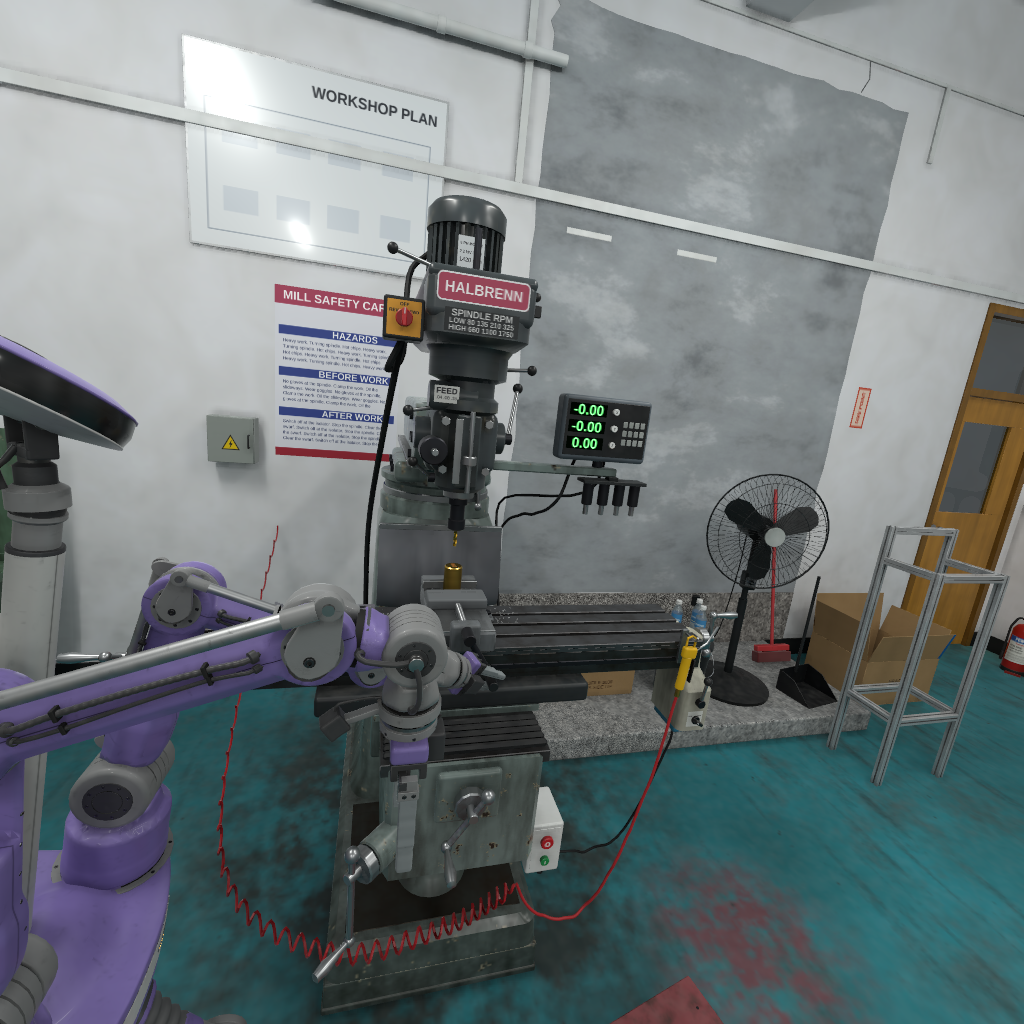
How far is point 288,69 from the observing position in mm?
2191

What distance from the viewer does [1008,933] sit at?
1.774m

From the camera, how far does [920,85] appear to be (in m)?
2.957

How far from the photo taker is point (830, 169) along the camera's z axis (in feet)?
9.640

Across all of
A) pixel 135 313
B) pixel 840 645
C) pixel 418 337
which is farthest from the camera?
pixel 840 645

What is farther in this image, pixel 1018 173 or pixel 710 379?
pixel 1018 173

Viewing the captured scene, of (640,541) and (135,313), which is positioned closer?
(135,313)

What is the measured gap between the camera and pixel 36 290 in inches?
85.34

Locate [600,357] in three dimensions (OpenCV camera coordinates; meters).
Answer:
(0.509, -0.888, 2.864)

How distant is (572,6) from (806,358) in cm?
230.7

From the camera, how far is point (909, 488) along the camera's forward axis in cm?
369.6

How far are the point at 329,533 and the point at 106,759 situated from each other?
6.474 feet

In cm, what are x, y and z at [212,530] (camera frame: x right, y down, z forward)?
(-154.7, 9.6, 257.5)

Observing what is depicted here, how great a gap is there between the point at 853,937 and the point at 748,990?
1.604 feet

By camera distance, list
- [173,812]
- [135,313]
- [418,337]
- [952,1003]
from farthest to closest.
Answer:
[135,313] → [173,812] → [952,1003] → [418,337]

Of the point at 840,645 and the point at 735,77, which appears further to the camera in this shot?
the point at 840,645

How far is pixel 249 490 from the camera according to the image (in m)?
2.573

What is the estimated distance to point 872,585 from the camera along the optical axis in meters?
2.505

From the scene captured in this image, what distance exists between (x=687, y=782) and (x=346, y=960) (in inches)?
64.00

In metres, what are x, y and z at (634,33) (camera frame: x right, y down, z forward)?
(0.616, -2.405, 2.506)

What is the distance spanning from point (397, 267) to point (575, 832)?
268.6 centimetres

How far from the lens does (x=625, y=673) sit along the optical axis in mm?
2770

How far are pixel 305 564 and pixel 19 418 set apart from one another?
232.8 cm
